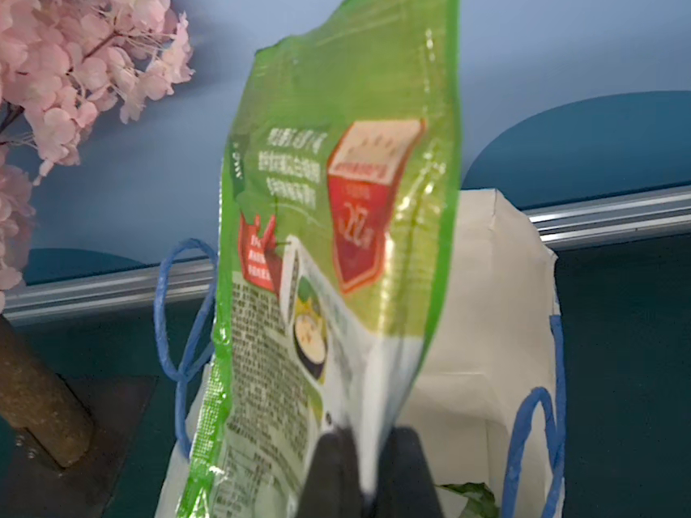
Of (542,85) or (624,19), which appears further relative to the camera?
(542,85)

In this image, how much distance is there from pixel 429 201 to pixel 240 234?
0.209 feet

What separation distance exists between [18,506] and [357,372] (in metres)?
0.680

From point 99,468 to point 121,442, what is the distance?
0.030 metres

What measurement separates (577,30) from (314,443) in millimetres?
509

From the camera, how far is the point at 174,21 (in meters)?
0.465

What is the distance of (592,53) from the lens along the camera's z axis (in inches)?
20.17

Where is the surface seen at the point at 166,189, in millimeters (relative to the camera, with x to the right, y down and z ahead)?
(-215, -81, 649)

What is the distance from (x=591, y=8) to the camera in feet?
1.581

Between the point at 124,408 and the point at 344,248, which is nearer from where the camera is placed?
the point at 344,248

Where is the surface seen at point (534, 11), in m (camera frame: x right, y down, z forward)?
(0.178, -0.218, 0.486)

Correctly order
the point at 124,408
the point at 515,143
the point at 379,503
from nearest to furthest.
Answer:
the point at 379,503
the point at 515,143
the point at 124,408

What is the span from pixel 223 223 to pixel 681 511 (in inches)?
19.33

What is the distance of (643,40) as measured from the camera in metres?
0.501

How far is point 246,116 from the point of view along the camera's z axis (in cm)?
13.7

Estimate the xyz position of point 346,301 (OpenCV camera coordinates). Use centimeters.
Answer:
(0.0, 0.6, 9.6)

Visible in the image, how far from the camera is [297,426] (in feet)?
0.381

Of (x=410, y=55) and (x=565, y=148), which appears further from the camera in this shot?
(x=565, y=148)

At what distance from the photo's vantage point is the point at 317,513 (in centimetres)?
8.4

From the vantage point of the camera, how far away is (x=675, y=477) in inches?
19.45

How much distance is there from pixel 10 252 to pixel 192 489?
0.388 m

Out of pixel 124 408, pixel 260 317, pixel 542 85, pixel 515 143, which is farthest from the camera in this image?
pixel 124 408

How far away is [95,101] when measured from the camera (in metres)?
0.441
